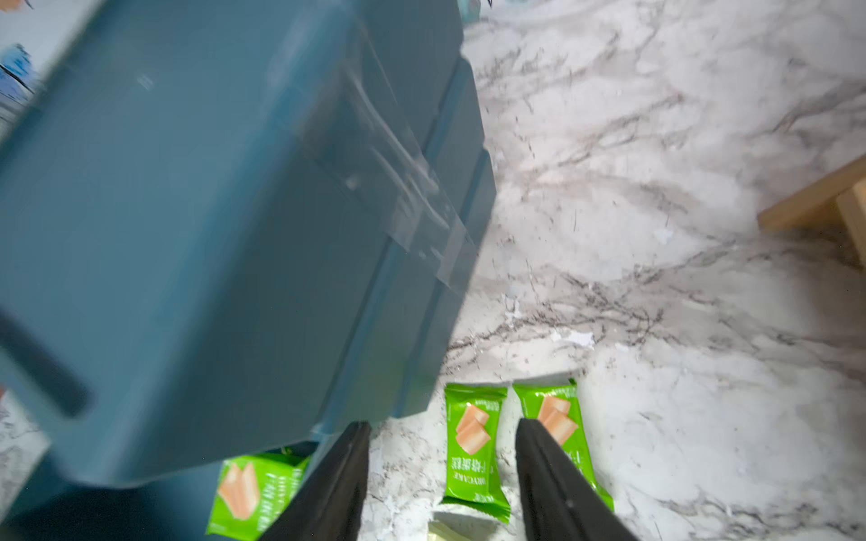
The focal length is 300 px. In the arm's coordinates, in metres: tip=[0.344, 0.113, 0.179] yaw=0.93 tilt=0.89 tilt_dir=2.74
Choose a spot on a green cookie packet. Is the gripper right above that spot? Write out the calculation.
Green cookie packet: pixel (473, 404)
Going straight down, the gripper lands at: (494, 420)
Error right in the picture ≈ -0.016 m
Error up in the picture ≈ 0.011 m
Picture right, in the arm's axes = (cos(yaw), sin(yaw)) = (cos(0.93), sin(0.93)) = (0.598, 0.802)
Picture up, in the arm's axes = (-sin(yaw), cos(yaw)) = (-0.802, 0.598)
Move = error right × picture right + error up × picture up = -0.016 × (0.598, 0.802) + 0.011 × (-0.802, 0.598) = (-0.018, -0.006) m
Target = tip + move = (0.344, 0.113) + (-0.018, -0.006) = (0.326, 0.107) m
Distance to move = √((-0.018)² + (-0.006)²) = 0.019 m
Lined up (within 0.02 m)? 0.019 < 0.02, so yes
